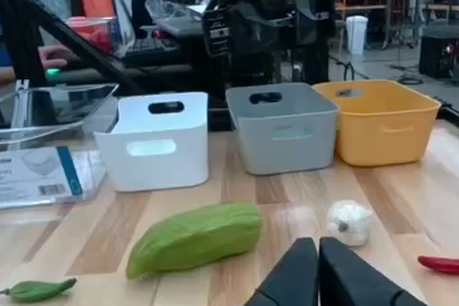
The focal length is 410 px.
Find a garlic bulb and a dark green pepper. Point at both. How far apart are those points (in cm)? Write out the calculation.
Garlic bulb: pixel (350, 214), depth ~ 37.9 cm
Dark green pepper: pixel (30, 291), depth ~ 33.4 cm
Difference across the image ~ 27.9 cm
Depth difference = 37.9 - 33.4 = 4.5 cm
Distance = sqrt(difference across the image**2 + depth difference**2) = sqrt(27.9**2 + 4.5**2) = 28.3 cm
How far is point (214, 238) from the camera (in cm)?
36.1
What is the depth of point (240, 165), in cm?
58.8
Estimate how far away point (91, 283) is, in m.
0.354
